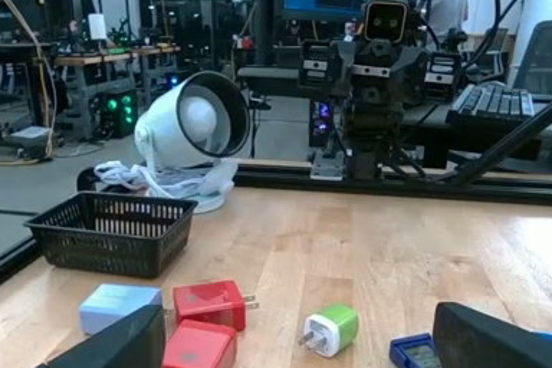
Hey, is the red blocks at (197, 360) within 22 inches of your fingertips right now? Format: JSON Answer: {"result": true}
